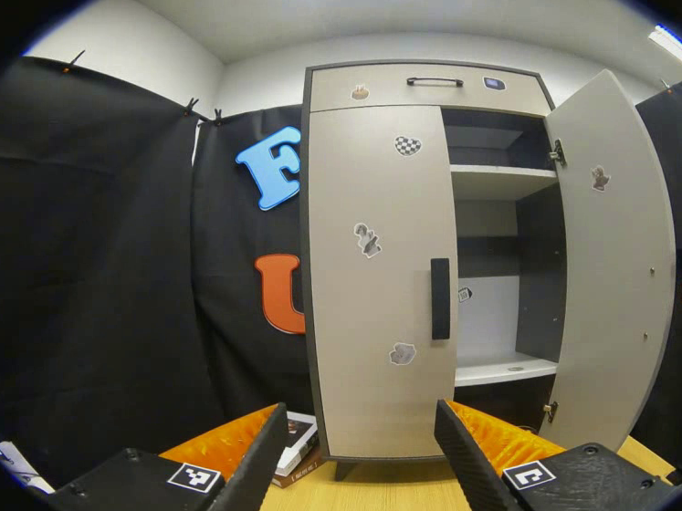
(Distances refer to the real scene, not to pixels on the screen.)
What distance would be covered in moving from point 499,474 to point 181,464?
0.109m

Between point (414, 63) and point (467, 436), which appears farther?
point (414, 63)

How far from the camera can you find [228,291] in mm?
955

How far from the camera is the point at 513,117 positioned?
469 millimetres

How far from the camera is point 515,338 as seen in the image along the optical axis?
26.96 inches

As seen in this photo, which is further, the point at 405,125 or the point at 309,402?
the point at 309,402

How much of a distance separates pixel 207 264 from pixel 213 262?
0.91 inches

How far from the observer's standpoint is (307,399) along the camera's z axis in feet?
2.997

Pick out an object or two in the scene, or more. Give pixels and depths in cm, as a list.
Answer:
- black handle (440, 298): 43.9 cm
- shelves (502, 182): 52.8 cm
- grey shoe cabinet (424, 86): 47.7 cm
- book (299, 432): 63.2 cm

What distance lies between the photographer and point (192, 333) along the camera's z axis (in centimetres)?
89.1

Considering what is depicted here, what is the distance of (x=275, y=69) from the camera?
1277 millimetres

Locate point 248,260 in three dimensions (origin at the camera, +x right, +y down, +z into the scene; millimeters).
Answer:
(-319, 15, 975)

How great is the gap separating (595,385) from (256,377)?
3.295ft

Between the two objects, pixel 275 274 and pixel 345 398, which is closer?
pixel 345 398

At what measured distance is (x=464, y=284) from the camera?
723 millimetres

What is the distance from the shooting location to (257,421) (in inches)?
4.54

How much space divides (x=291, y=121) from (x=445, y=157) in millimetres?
787

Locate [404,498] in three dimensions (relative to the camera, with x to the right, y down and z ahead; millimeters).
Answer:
(124, 596, 410)
